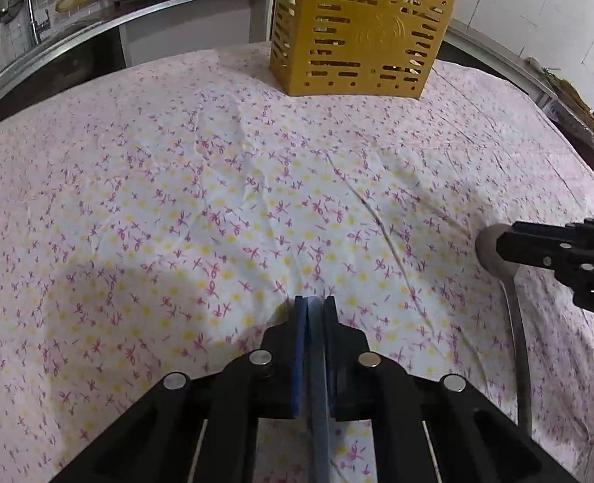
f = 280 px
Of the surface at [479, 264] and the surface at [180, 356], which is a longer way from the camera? The surface at [479, 264].
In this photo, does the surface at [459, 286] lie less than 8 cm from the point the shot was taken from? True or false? False.
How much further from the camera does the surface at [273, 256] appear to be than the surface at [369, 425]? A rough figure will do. About 4 cm.
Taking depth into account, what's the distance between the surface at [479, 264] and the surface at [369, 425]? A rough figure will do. About 12 cm.
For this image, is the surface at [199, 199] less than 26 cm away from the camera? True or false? True.
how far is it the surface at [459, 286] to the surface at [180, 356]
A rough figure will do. About 15 cm.
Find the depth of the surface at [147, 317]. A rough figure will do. About 11 cm.
